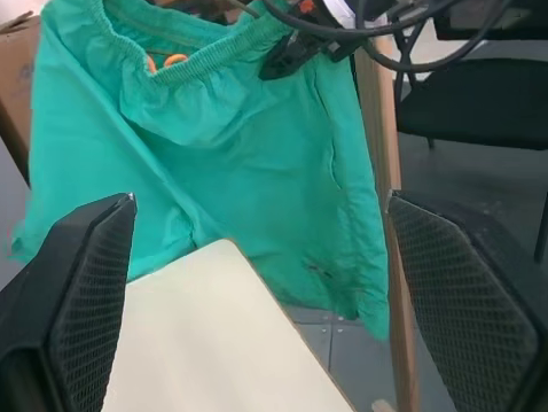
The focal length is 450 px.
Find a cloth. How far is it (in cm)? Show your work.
Pixel: (225, 153)
Edges: (32, 133), (371, 176)
Span in pixels = √((371 − 32)² + (176 − 133)²) = 342 px
Real span ≈ 32.6 cm
Distance from the camera = focal length × real span / span in pixels = 450 × 32.6 / 342 = 42.9 cm
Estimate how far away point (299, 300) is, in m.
0.552
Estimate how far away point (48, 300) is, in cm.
6.4
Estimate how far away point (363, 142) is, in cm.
42.2
